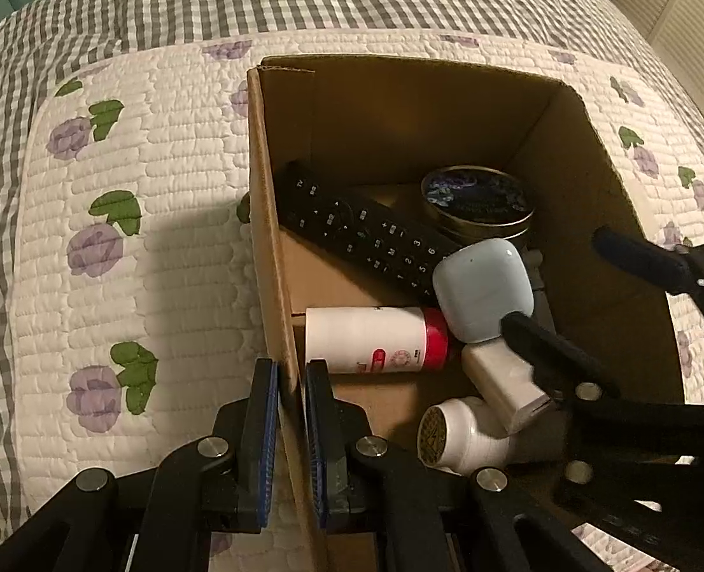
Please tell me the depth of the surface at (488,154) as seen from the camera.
approximately 24.3 centimeters
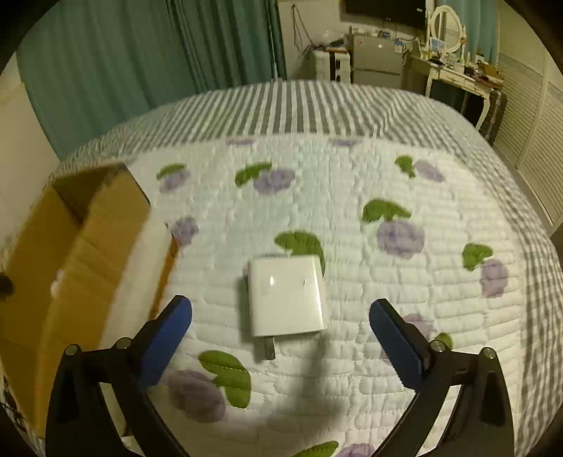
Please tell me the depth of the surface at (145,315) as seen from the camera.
approximately 14.4 centimeters
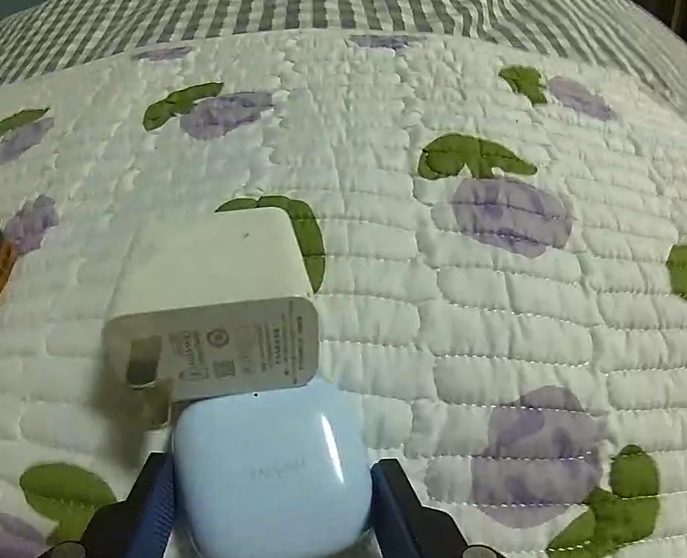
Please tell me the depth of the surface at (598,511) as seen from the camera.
approximately 11.4 centimeters
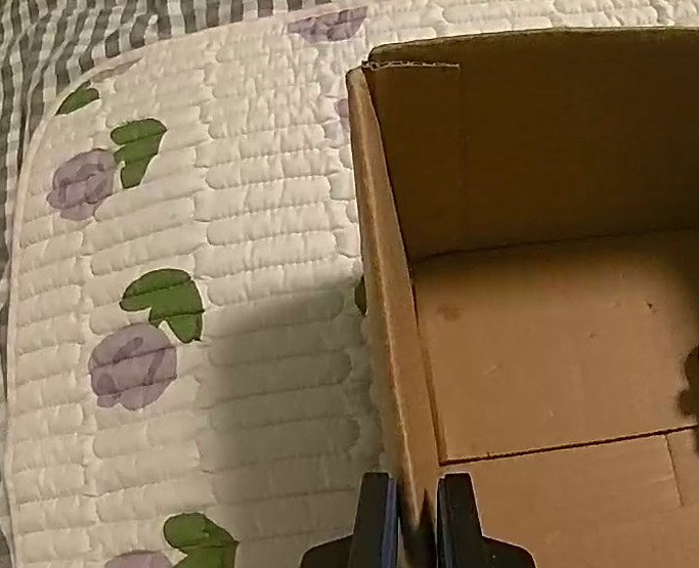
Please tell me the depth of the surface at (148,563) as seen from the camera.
approximately 23.1 centimeters
